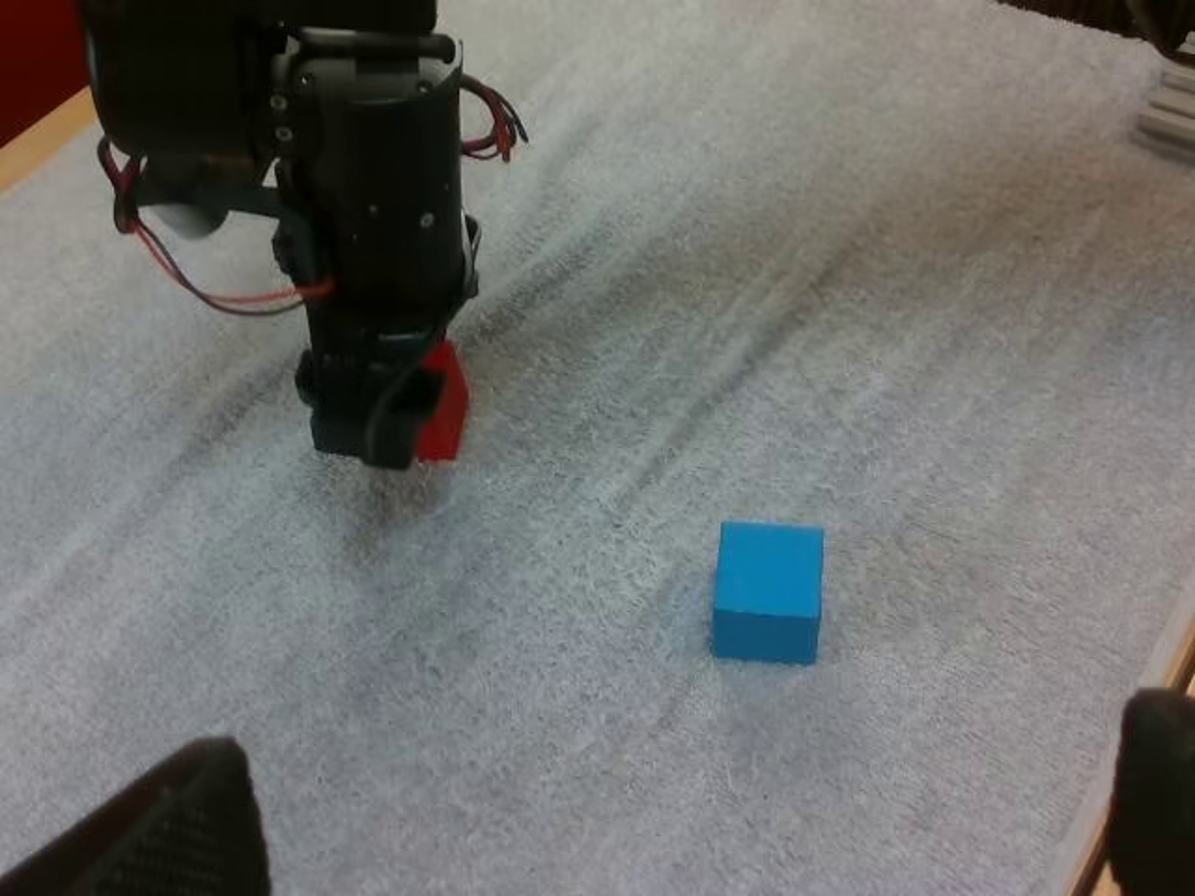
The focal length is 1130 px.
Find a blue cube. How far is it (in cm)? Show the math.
Position in the image: (770, 590)
Opposite edges: (762, 661), (774, 524)
Apparent size = sqrt((774 - 762)**2 + (661 - 524)**2) = 138 px
Actual size ~ 5.4 cm
Distance from the camera = focal length * actual size / apparent size = 1130 * 5.4 / 138 = 44.2 cm
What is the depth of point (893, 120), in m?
0.619
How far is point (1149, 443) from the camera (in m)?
0.480
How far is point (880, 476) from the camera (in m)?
0.489
